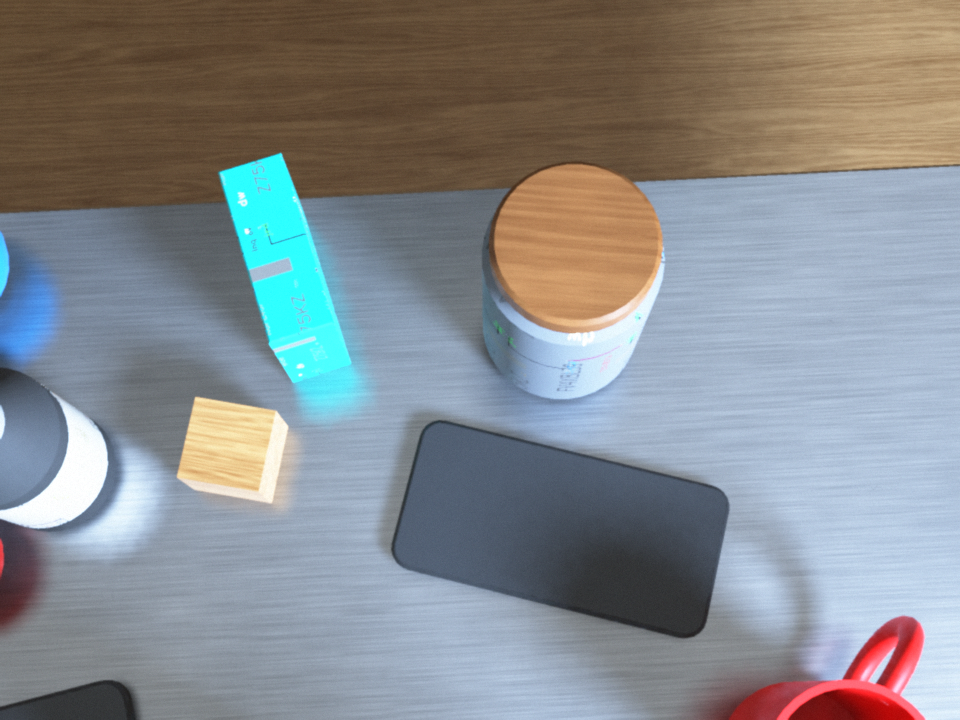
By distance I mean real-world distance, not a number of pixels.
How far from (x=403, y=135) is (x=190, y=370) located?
2.455ft

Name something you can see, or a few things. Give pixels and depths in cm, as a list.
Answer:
- block [233,450]: 59.5 cm
- mug [856,692]: 53.7 cm

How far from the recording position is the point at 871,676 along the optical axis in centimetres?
60.6

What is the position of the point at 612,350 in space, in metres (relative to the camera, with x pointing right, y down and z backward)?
(0.055, -0.004, -0.559)

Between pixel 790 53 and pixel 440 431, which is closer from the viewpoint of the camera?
pixel 440 431

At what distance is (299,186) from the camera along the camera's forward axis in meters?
1.34

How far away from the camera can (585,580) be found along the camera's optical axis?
609 mm

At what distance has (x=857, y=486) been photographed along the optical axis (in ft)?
2.06

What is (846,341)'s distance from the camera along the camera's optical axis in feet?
2.11

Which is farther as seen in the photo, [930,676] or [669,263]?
[669,263]

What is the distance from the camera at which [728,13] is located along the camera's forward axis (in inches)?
54.39

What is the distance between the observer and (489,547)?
2.011 feet

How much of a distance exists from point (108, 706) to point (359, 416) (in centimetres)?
17.1

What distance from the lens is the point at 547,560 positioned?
2.006 feet

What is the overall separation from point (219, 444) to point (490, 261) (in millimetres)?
156

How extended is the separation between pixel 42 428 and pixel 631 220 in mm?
250

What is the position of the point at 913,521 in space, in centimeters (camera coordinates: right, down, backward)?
(20.1, 7.5, -62.3)
